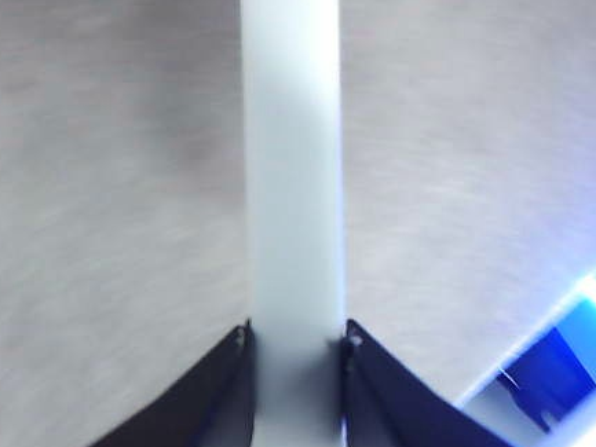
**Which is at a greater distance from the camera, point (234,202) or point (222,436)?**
point (234,202)

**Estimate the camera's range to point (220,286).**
approximately 291 mm

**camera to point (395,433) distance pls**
approximately 81 mm

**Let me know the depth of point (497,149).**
approximately 266 mm

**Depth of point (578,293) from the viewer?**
approximately 267 mm

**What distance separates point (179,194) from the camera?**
approximately 289 mm

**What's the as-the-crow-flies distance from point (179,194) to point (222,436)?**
approximately 213 mm

